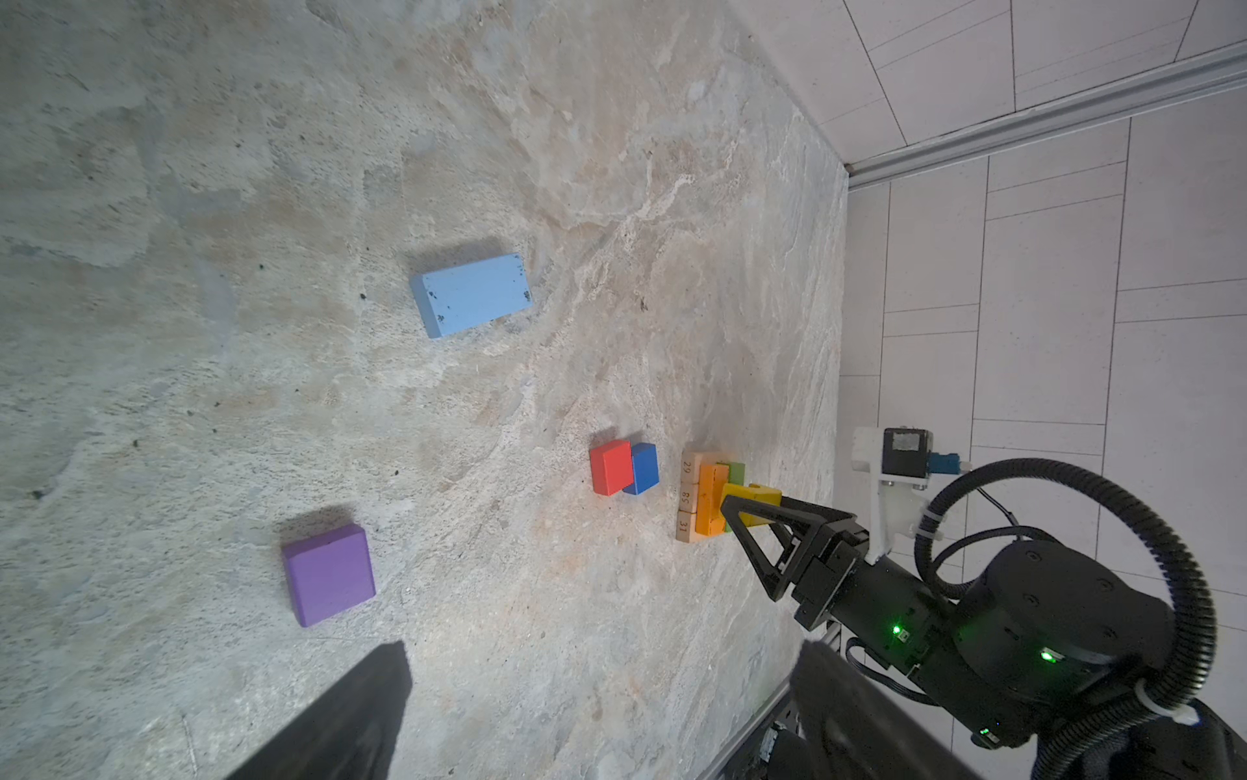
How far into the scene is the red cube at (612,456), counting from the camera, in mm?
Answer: 309mm
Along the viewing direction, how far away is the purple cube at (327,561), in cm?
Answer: 18cm
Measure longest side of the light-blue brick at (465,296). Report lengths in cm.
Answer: 6cm
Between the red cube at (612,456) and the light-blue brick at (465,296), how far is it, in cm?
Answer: 14cm
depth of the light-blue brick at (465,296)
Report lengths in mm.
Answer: 222mm
